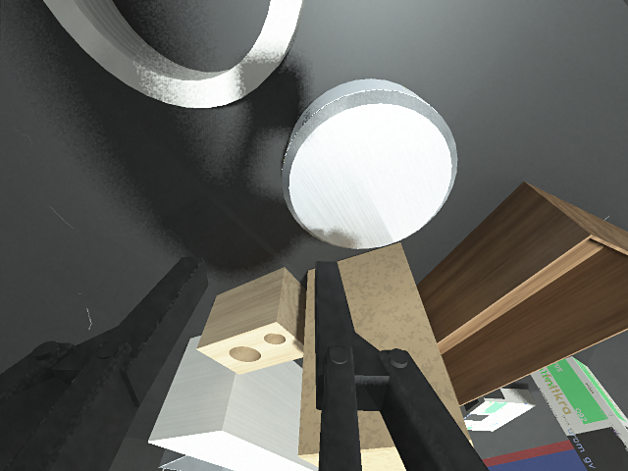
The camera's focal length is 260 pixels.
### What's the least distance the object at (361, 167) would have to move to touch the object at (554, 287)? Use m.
0.056

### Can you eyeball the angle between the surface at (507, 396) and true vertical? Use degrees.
0

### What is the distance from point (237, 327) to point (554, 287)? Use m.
0.252

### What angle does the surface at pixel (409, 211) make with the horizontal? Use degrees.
0

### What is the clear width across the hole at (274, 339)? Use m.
0.016

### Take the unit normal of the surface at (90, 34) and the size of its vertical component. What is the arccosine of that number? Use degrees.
0

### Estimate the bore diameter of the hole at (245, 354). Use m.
0.025

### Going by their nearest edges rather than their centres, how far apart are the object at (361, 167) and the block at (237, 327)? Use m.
0.062

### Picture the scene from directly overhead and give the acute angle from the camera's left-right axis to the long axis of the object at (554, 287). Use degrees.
67

